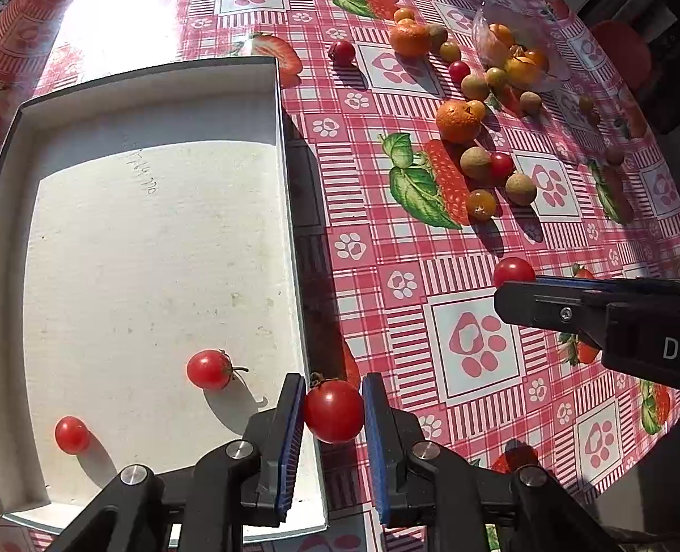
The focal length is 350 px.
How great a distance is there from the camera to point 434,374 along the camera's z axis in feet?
0.689

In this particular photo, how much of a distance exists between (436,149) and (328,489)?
9.95 inches

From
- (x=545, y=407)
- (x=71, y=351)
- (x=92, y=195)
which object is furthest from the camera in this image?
(x=545, y=407)

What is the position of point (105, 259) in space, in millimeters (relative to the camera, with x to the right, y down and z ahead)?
(-143, -12, 179)

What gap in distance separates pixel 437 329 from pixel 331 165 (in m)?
0.130

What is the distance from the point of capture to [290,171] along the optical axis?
22.5 centimetres

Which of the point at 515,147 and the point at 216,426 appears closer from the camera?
the point at 216,426

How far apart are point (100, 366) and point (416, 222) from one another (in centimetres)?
22.2

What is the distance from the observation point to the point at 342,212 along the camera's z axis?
8.81 inches

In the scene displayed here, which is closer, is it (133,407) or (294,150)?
(133,407)

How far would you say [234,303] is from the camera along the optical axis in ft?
0.629

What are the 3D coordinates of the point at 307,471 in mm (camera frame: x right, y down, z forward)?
(-18, 111, 177)

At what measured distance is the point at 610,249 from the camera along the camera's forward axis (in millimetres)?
283

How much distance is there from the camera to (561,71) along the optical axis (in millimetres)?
292

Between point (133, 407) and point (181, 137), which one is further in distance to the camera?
point (181, 137)

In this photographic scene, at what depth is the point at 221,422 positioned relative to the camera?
0.174 m

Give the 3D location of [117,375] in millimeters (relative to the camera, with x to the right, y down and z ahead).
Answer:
(-128, 56, 165)

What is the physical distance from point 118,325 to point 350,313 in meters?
0.140

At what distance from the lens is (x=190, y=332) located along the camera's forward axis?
18.1cm

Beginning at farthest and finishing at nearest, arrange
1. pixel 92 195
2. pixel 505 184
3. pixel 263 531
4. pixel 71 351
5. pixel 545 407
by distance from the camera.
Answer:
pixel 505 184 → pixel 545 407 → pixel 92 195 → pixel 71 351 → pixel 263 531

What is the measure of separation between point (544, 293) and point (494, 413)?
0.123 m

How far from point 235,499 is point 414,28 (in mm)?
344

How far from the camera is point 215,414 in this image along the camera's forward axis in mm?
174
